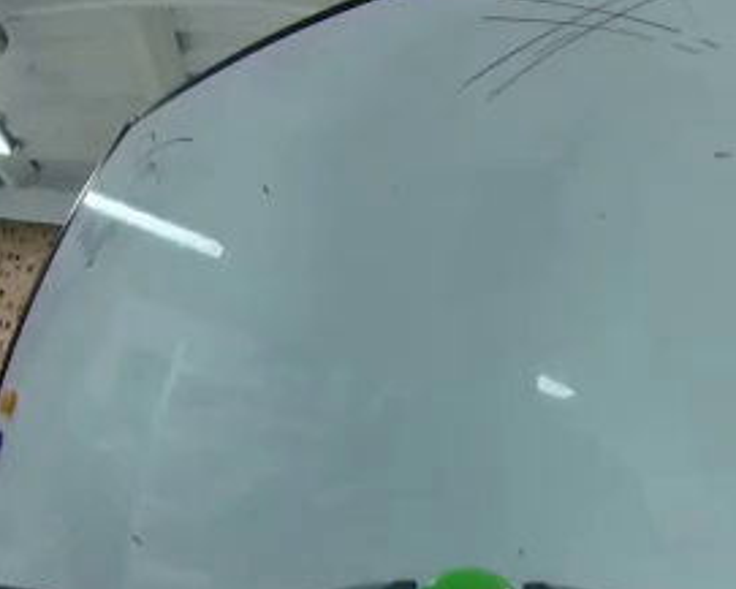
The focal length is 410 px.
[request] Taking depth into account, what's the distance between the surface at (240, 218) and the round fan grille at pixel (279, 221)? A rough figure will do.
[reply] There isn't a round fan grille in this view.
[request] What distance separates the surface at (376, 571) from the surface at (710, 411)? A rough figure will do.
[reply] 5 in
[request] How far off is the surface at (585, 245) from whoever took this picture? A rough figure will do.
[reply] 5 in
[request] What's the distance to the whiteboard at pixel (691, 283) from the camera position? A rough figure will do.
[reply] 4 in
